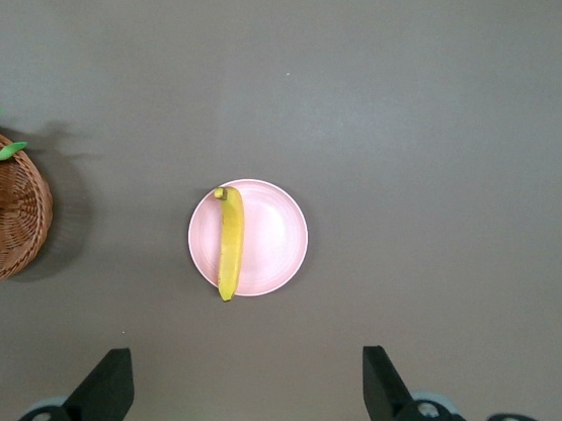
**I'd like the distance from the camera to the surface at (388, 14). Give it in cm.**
Depth: 63.2 cm.

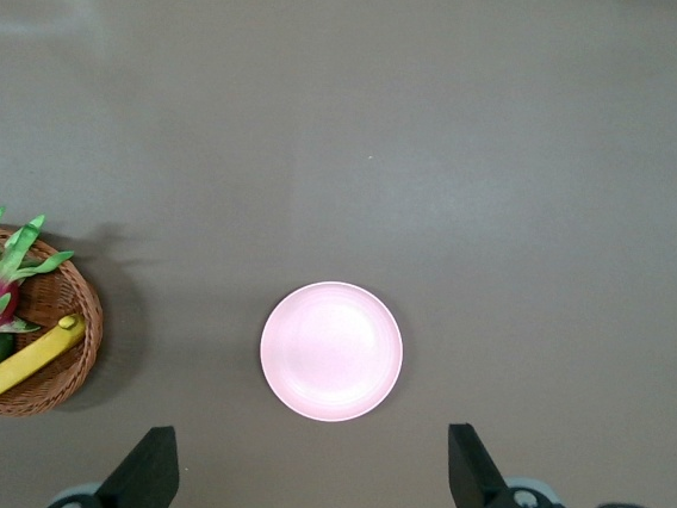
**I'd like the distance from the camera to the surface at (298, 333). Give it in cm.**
Depth: 65.0 cm.

